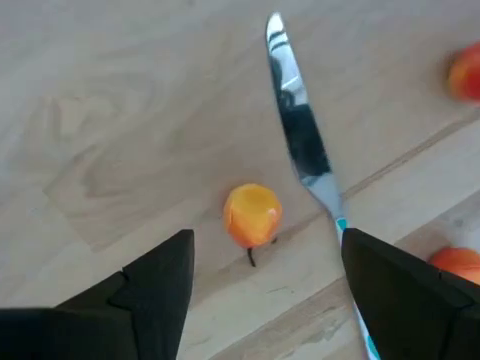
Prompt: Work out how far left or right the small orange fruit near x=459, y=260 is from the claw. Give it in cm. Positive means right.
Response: 11.9

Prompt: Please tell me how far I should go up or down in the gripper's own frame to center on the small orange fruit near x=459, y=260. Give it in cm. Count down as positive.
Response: 5.0

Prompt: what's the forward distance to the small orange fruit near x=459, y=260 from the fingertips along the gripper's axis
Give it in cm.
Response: 6.4

